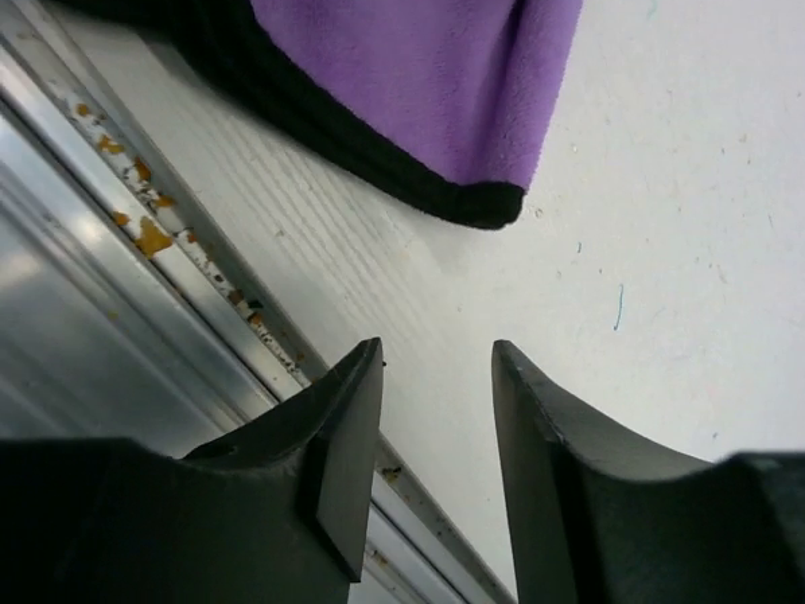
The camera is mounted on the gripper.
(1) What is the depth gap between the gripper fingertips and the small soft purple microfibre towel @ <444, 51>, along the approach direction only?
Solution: Estimated 4.0 inches.
